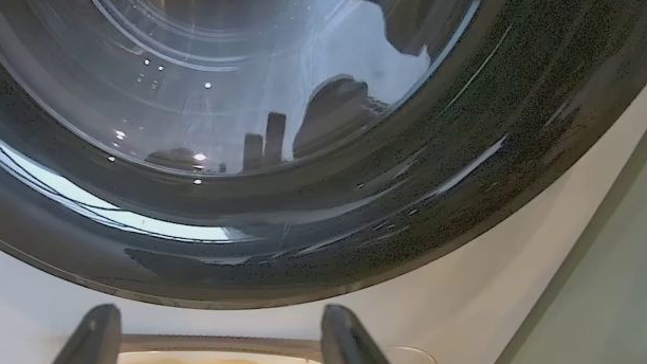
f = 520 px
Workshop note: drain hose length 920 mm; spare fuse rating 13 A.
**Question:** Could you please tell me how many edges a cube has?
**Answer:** A cube has twelve edges.

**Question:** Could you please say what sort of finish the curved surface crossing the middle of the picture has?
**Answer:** Glossy, with bright reflected streaks

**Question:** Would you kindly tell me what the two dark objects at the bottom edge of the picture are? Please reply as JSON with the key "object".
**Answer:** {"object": "gripper fingers"}

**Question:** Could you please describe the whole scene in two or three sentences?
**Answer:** The camera looks closely at a large, round, glossy dark rim surrounding a glassy centre, set against a pale surface, much like the door of a front-loading washing machine. Bright reflections and dark silhouettes show in the shiny surface. Two dark gripper fingers reach in from the bottom edge, and a pale green surface fills the lower right corner.

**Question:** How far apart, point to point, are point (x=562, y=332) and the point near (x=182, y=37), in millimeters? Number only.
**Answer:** 426

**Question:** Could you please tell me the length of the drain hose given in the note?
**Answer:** The drain hose is 920 mm long.

